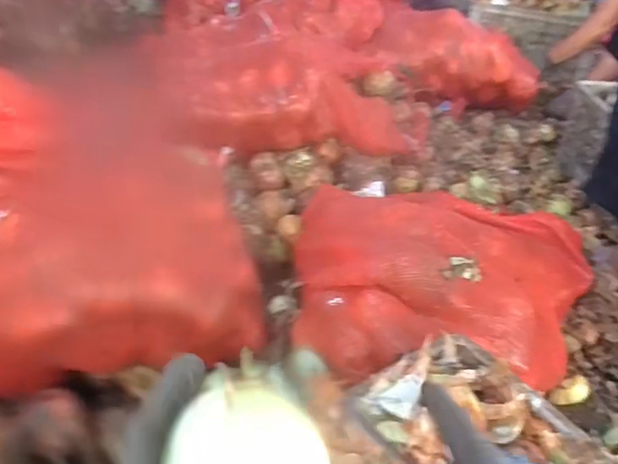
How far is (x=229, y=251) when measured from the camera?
0.91 meters

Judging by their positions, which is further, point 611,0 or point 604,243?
point 611,0

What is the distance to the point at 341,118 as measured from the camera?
55.10 inches

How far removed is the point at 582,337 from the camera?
1056 millimetres

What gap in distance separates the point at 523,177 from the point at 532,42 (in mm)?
969

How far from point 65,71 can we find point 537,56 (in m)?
1.81

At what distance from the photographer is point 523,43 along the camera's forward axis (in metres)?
2.13

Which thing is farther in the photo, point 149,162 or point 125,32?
point 125,32

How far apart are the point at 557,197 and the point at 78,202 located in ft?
3.69

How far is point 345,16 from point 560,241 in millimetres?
989

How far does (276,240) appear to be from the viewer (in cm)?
111.4

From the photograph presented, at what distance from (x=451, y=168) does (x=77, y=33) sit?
1719 mm

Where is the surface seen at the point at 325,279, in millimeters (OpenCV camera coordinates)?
(26, 78, 913)

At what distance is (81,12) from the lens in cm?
232.9

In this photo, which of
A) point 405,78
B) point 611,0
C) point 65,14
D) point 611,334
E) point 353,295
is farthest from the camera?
point 65,14

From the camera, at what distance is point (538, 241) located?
0.95 meters

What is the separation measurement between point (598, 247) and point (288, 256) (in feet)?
2.34

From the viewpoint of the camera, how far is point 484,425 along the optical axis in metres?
0.59

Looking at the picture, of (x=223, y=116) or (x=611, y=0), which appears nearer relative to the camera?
(x=223, y=116)

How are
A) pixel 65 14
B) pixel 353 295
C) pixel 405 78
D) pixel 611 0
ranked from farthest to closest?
1. pixel 65 14
2. pixel 611 0
3. pixel 405 78
4. pixel 353 295

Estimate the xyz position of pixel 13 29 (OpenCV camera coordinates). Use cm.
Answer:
(-112.1, -77.0, 214.8)

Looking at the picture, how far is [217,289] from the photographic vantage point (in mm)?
837

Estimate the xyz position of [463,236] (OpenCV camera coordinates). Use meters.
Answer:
(0.250, 0.008, 0.899)
